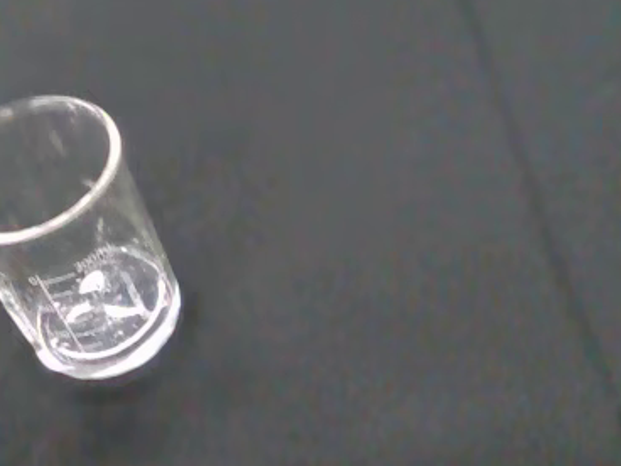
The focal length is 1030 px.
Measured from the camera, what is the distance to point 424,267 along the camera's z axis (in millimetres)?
417

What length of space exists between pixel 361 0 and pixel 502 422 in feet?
0.80

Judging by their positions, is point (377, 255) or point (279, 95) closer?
point (377, 255)

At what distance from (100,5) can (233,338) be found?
0.23m

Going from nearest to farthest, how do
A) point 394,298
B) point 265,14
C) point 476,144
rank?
point 394,298 → point 476,144 → point 265,14

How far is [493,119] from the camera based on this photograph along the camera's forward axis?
46.1cm

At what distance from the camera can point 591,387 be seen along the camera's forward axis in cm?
37.5

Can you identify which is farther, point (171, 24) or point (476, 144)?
point (171, 24)

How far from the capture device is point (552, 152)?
44.5 cm

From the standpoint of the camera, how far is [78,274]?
0.36 metres

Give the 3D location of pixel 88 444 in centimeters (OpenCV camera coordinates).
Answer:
(-8.4, 8.0, 38.8)

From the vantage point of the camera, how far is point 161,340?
1.338 ft

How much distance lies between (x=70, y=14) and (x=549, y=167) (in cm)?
27.1

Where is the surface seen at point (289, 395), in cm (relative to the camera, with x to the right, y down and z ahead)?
(-0.8, 6.2, 38.9)

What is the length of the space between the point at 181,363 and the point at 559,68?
8.63 inches

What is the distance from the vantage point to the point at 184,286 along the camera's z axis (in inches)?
16.85

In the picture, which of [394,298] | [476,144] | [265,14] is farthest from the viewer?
[265,14]

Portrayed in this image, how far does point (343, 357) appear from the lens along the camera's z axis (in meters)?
0.40

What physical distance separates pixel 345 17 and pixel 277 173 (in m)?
0.10

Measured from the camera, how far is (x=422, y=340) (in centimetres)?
39.6

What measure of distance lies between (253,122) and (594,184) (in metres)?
0.16

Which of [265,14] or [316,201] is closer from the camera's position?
[316,201]

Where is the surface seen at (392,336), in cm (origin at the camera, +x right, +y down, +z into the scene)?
(3.2, 4.0, 39.9)
